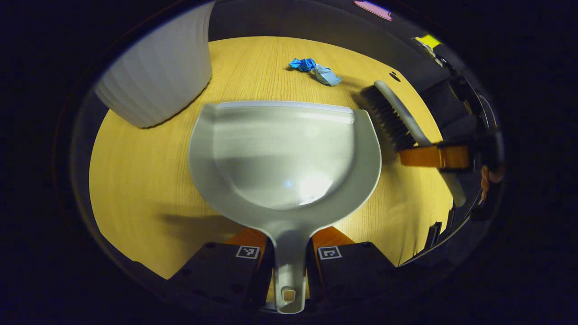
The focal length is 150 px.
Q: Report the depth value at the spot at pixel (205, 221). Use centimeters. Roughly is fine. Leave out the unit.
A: 14
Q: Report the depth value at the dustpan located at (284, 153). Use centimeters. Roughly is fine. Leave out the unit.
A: 16
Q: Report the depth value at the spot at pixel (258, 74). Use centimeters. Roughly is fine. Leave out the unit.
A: 20
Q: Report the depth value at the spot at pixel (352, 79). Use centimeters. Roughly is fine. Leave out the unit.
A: 24
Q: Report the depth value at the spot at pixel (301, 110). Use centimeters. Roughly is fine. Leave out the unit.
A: 16
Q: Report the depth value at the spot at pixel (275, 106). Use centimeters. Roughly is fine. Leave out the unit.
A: 15
